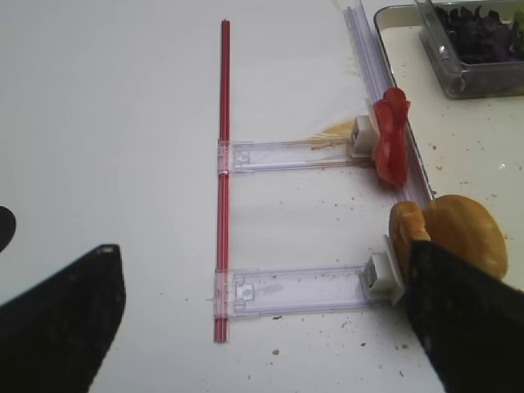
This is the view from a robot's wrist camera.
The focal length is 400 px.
(1) If I'm looking through this camera, how far away is the red strip at (222, 180)?
Solution: 15.5 in
(2) Measure the sideways offset of the plain bun halves at (449, 233) from the jaws.
Solution: right: 5.0 in
(3) Distance from the jaw tips to the tomato slices at (390, 136) along the approach axis?
Solution: 9.2 in
